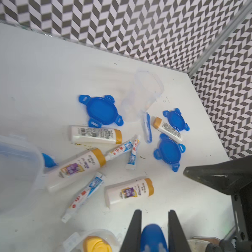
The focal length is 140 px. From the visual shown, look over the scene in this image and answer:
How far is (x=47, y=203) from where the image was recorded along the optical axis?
0.283m

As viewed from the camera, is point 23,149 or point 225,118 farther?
point 225,118

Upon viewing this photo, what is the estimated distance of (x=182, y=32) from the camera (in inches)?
24.45

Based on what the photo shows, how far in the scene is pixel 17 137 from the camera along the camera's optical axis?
0.320m

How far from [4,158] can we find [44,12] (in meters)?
0.389

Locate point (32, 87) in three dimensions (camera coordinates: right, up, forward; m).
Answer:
(-0.217, 0.083, 0.385)

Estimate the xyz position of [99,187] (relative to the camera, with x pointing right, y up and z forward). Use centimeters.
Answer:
(-5.8, -13.3, 33.1)

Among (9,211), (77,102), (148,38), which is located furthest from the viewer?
(148,38)

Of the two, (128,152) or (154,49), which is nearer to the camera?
(128,152)

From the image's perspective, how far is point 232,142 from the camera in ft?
2.073

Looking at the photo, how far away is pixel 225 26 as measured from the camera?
0.650 metres

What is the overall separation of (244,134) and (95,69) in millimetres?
691

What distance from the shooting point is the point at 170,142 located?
0.476m

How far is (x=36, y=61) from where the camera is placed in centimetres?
42.4

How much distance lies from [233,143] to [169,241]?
767 millimetres

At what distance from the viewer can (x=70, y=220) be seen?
0.927ft

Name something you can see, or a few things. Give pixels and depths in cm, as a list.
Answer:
- blue toothbrush (153, 238): 6.4 cm

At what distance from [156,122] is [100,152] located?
0.225 m
